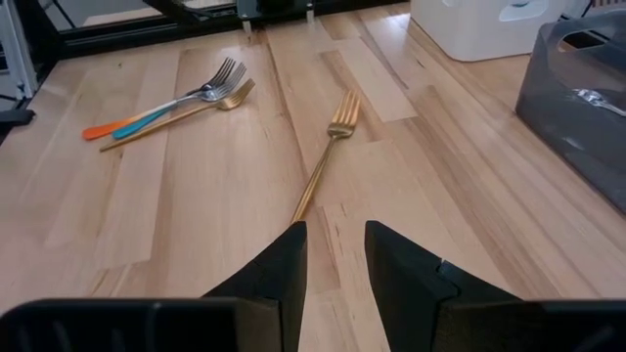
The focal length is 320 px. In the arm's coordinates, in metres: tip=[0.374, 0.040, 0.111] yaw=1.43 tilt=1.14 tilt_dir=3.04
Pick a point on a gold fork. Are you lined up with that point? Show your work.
Gold fork: pixel (328, 155)
Going straight down, the gripper lands at: (343, 344)
Gap right in the picture ≈ -0.003 m
Gap up in the picture ≈ 0.168 m
Picture right, in the arm's axes = (cos(yaw), sin(yaw)) = (cos(1.43), sin(1.43)) = (0.140, 0.990)
Picture up, in the arm's axes = (-sin(yaw), cos(yaw)) = (-0.990, 0.140)
Move = gap right · picture right + gap up · picture up = -0.003 · (0.140, 0.990) + 0.168 · (-0.990, 0.140) = (-0.167, 0.021) m
Target = tip + move = (0.374, 0.040) + (-0.167, 0.021) = (0.207, 0.061) m
Distance to move = √((-0.167)² + 0.021²) = 0.168 m
Lined up (within 0.02 m)? 0.168 ≥ 0.02, so no
